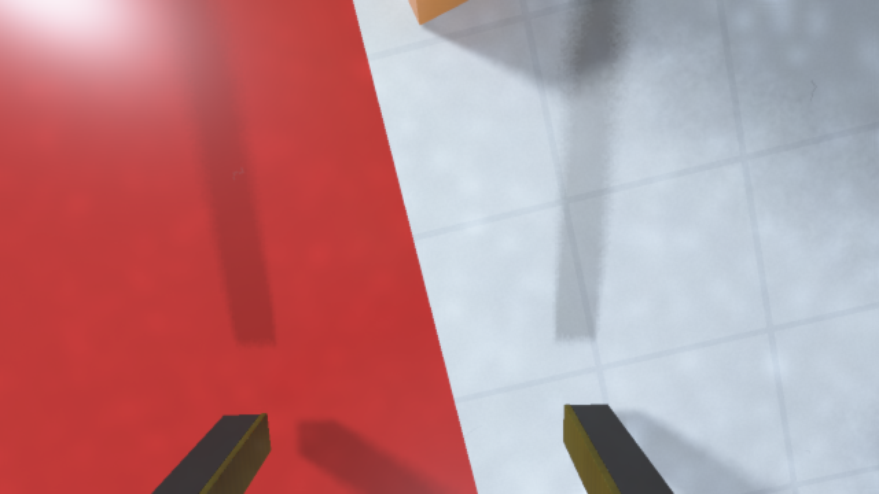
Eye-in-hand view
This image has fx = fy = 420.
How far do I need to slide sideways to line up with the point at (558, 154)?
To line the gripper up with the point at (558, 154), it needs to move 43 mm to the right.

How far do I need to slide sideways to line up with the point at (555, 131)?
To line the gripper up with the point at (555, 131), it needs to move 42 mm to the right.

How far do I need to slide sideways to line up with the point at (558, 183)?
To line the gripper up with the point at (558, 183), it needs to move 43 mm to the right.

What forward advance puts the fingertips level with the point at (558, 183)?
Ignoring sideways offset, the point at (558, 183) is ahead of the fingertips along the tool axis by 16 mm.

how far do I still have to push forward to be even with the point at (558, 154)
Depth-wise, along the approach, the point at (558, 154) lies in front of the fingers by 17 mm.

